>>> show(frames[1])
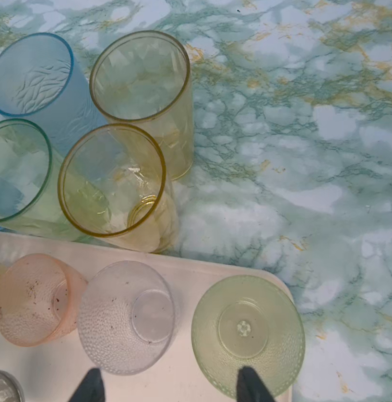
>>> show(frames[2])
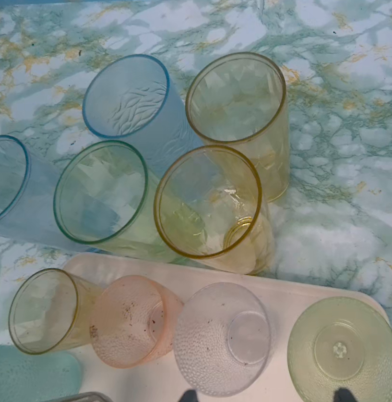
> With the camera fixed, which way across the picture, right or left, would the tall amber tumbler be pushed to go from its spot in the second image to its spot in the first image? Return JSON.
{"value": "left"}
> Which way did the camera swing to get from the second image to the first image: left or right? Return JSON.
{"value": "right"}
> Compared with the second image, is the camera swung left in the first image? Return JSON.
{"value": "no"}
